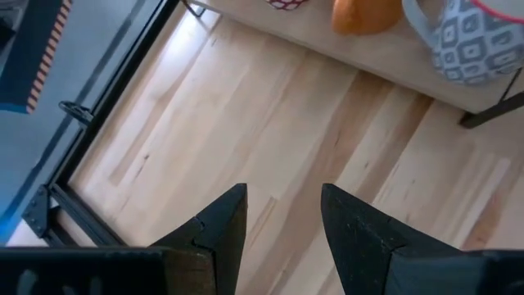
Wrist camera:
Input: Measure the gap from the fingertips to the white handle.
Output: ~200 mm.
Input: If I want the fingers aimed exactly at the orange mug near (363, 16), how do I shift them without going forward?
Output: 79 mm to the right, 87 mm up.
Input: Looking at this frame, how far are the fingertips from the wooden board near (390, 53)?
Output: ~234 mm.
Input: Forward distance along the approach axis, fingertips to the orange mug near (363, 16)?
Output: ~168 mm.
